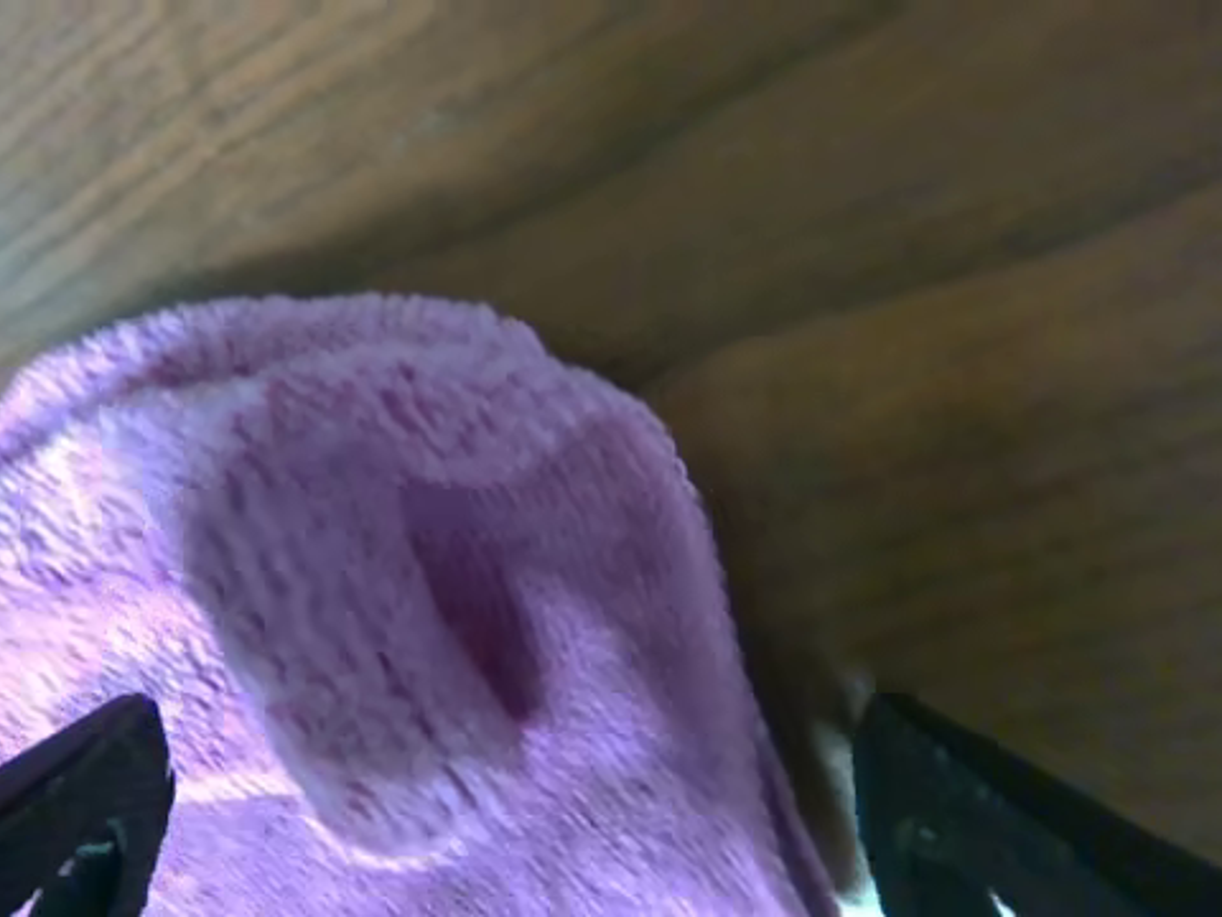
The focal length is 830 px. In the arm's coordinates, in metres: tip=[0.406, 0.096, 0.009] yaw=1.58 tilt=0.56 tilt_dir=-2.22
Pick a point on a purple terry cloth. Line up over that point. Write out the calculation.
Purple terry cloth: pixel (301, 518)
Where the gripper would land: (499, 758)
Gap right in the image ≈ -0.016 m
Gap up in the image ≈ 0.028 m
Image right, in the arm's axes = (cos(yaw), sin(yaw)) = (cos(1.58), sin(1.58)) = (-0.009, 1.000)
Image up, in the arm's axes = (-sin(yaw), cos(yaw)) = (-1.000, -0.009)
Move = gap right · image right + gap up · image up = -0.016 · (-0.009, 1.000) + 0.028 · (-1.000, -0.009) = (-0.028, -0.016) m
New position = tip + move = (0.406, 0.096) + (-0.028, -0.016) = (0.378, 0.080) m
Distance to move = √((-0.028)² + (-0.016)²) = 0.032 m
Lined up to begin with (within 0.02 m)? 0.032 ≥ 0.02, so no
